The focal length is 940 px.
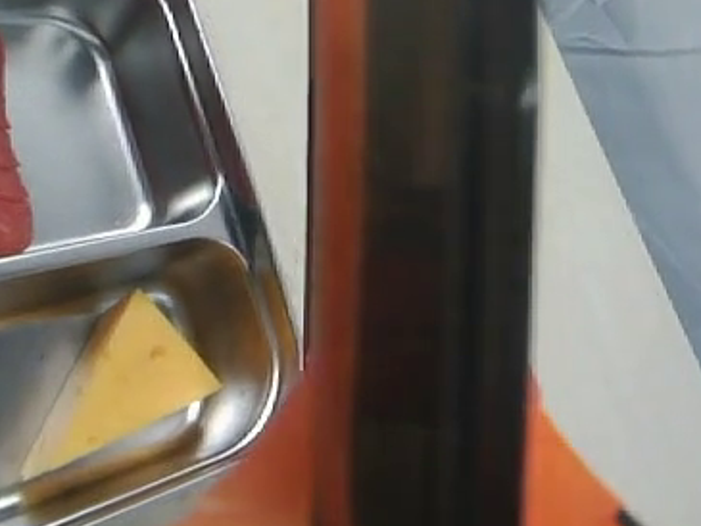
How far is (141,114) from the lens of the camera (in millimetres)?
416

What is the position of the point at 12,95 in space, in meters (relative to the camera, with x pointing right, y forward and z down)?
(-0.139, 0.399, -0.070)

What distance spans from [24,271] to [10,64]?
0.365 ft

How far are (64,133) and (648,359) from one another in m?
0.373

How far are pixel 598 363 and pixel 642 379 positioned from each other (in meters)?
0.038

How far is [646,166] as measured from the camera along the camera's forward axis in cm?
66.0

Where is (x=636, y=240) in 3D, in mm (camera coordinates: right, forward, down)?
(189, 617, -14)

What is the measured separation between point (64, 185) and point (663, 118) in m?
0.416

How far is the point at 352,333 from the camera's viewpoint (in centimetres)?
6.2

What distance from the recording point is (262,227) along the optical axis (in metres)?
0.379

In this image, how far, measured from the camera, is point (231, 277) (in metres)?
0.386

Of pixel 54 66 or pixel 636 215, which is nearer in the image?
pixel 54 66

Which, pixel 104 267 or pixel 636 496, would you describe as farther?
pixel 636 496

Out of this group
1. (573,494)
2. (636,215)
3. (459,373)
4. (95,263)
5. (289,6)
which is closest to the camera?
(459,373)

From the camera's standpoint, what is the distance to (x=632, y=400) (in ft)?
1.863

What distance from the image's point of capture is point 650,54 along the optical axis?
633 mm

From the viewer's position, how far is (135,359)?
14.44 inches
